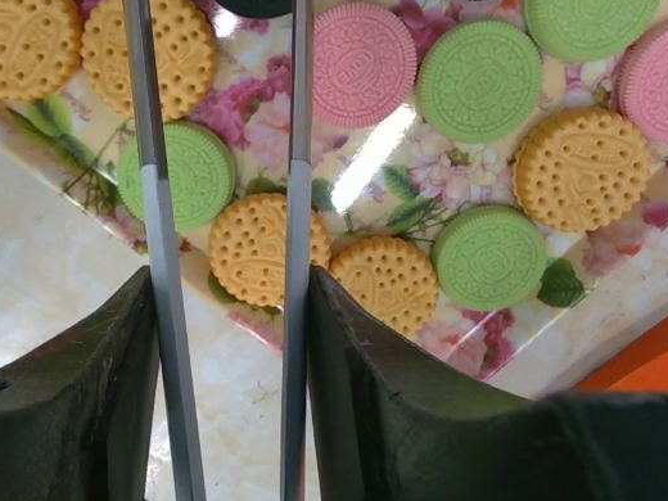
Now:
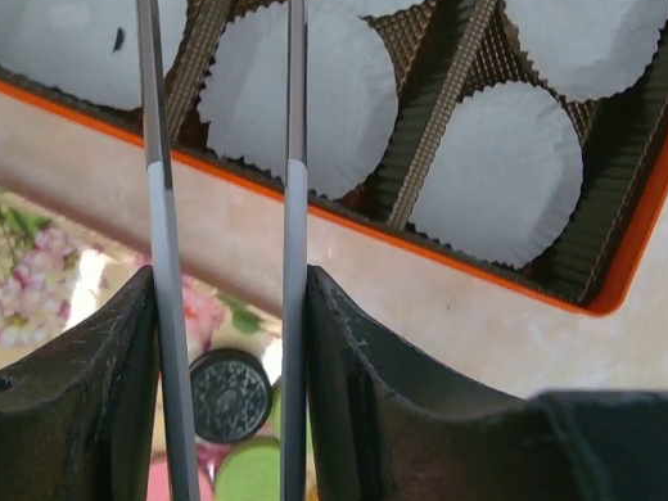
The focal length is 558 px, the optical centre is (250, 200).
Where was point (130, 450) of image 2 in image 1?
on the gripper
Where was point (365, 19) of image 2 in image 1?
out of view
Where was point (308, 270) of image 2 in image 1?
on the gripper
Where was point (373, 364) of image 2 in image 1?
on the gripper
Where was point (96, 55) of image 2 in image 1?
out of view
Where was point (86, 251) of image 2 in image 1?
out of view
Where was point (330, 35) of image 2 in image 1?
out of view
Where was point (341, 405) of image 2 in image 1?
on the gripper
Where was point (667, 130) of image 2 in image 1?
out of view
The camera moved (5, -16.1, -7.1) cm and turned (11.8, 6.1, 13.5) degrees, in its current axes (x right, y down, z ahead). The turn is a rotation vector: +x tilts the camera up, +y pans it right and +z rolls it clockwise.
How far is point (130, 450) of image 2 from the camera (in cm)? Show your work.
In image 1: it moves with the camera, so can't triangulate
Depth by eye ≈ 8.9 cm
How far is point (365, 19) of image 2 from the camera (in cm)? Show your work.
In image 1: out of view, so can't triangulate
Depth by eye ≈ 26.4 cm
